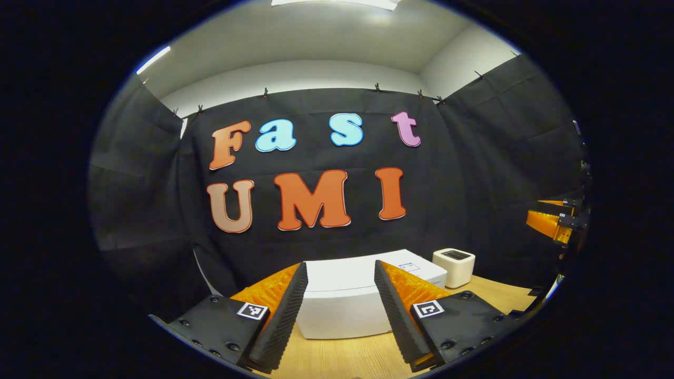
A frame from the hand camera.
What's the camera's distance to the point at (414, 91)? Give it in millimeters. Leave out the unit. 1499
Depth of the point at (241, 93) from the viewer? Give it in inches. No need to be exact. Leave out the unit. 47
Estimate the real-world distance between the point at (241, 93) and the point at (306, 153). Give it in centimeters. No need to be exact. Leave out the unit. 122
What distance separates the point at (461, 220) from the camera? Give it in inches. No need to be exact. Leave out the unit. 29
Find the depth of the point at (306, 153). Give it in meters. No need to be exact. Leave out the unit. 0.85
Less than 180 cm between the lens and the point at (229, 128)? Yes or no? Yes
